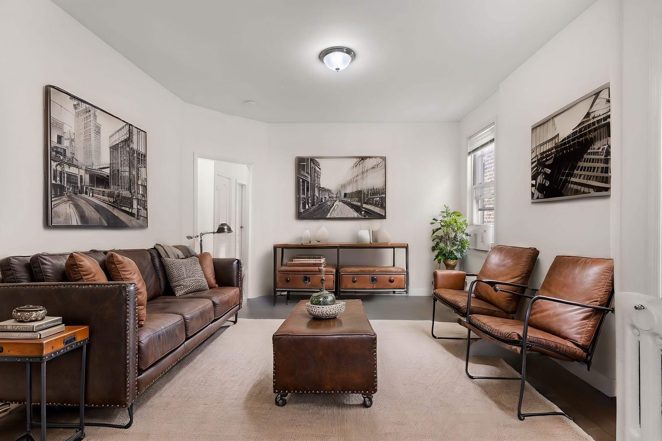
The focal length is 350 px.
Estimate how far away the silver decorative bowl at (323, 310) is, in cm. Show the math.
Edges: (306, 309), (345, 308)
True span ~ 25.7 cm
Span in pixels = sqrt((345 - 306)**2 + (309 - 308)**2) = 39 px
Distance = focal length * true span / span in pixels = 350 * 25.7 / 39 = 230.6 cm
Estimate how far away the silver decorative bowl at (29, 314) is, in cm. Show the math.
Edges: (12, 312), (46, 312)
True span ~ 15.9 cm
Span in pixels = 46 - 12 = 34 px
Distance = focal length * true span / span in pixels = 350 * 15.9 / 34 = 163.7 cm
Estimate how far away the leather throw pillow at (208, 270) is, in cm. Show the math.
Edges: (203, 252), (215, 287)
True span ~ 38.1 cm
Span in pixels = sqrt((215 - 203)**2 + (287 - 252)**2) = 37 px
Distance = focal length * true span / span in pixels = 350 * 38.1 / 37 = 360.4 cm
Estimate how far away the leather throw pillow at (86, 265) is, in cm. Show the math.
Edges: (65, 271), (104, 271)
True span ~ 22.5 cm
Span in pixels = 104 - 65 = 39 px
Distance = focal length * true span / span in pixels = 350 * 22.5 / 39 = 201.9 cm
